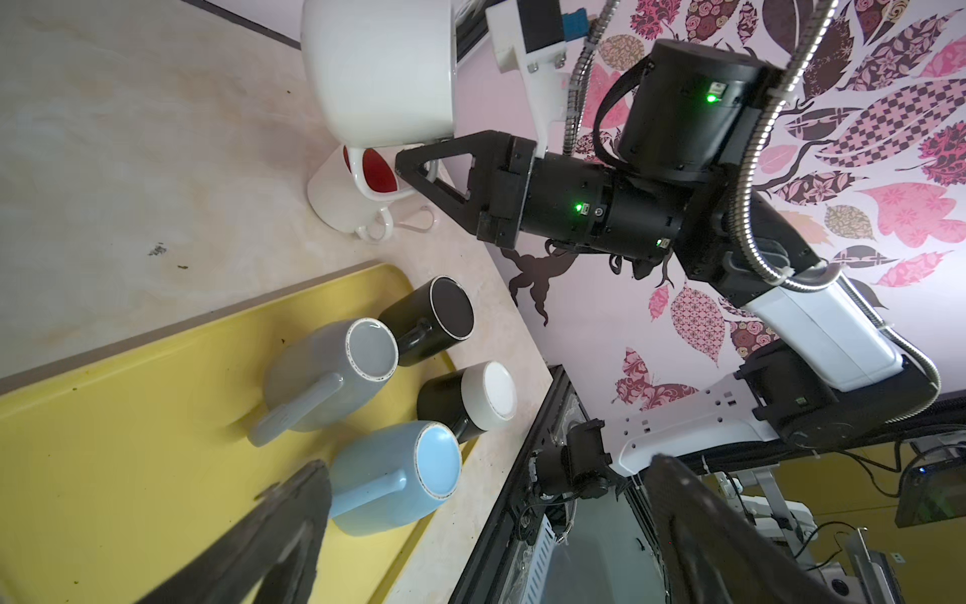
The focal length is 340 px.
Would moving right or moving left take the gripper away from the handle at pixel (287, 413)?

Right

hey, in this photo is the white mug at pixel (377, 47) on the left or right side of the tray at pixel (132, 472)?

Right

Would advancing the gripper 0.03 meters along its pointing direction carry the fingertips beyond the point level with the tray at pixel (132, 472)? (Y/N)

N

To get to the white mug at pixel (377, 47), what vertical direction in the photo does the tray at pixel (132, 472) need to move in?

Up

